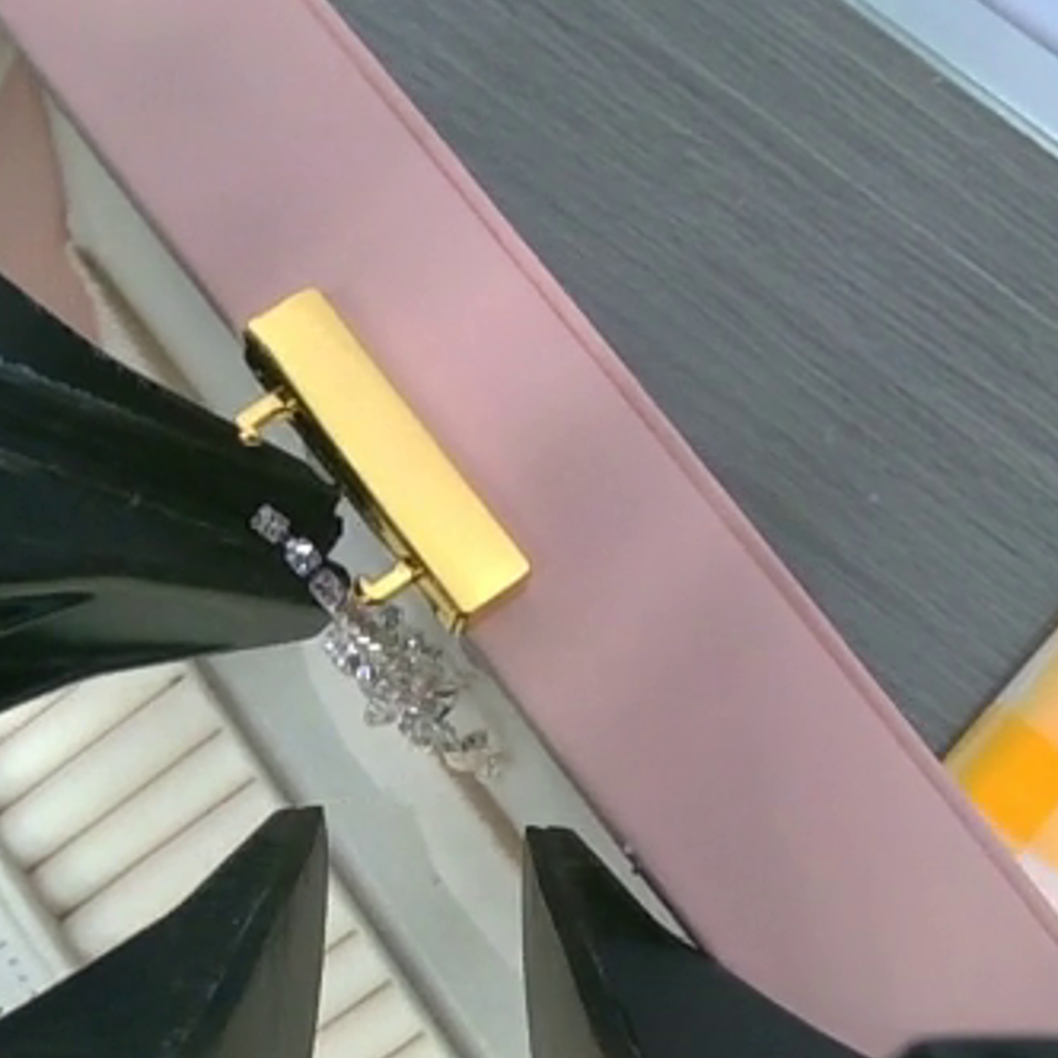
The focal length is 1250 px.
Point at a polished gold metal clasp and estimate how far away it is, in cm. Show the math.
Location: (326, 390)
Opposite edges: (249, 326), (474, 616)
Size in the image = sqrt((474 - 249)^2 + (616 - 326)^2) = 367 px
Real size ≈ 3.1 cm
Distance from the camera = focal length * real size / size in the image = 1250 * 3.1 / 367 = 10.6 cm
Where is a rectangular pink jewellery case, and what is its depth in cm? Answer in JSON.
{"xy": [702, 702], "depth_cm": 10.4}
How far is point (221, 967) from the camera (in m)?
0.096
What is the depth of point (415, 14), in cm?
37.2
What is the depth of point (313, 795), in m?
0.280
